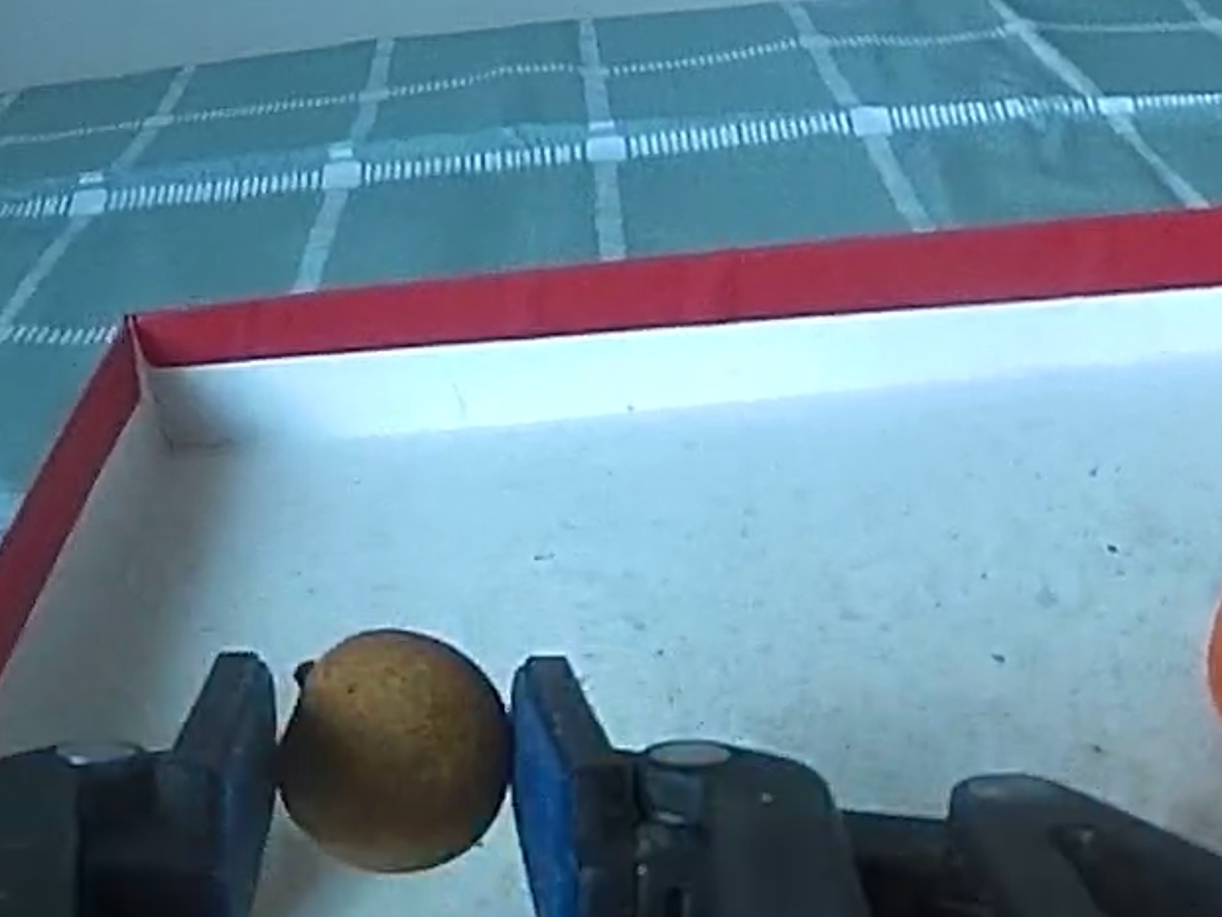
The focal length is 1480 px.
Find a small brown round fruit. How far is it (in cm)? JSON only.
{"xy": [391, 758], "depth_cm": 13.0}
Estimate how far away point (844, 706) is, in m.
0.231
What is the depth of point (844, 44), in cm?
56.1
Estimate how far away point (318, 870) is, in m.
0.215
